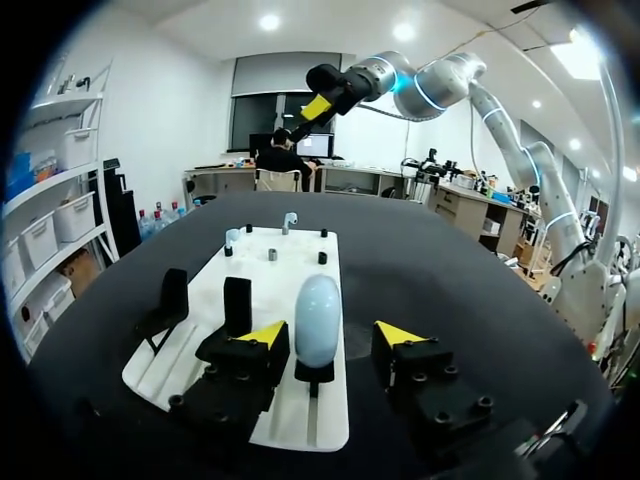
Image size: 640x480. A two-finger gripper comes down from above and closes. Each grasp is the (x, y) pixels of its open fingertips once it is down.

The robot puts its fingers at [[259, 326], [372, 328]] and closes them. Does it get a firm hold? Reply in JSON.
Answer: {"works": true}

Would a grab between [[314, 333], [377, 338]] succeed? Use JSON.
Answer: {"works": false, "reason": "finger_hits_object"}

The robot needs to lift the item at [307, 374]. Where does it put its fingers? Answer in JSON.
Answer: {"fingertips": [[275, 334], [357, 343]]}

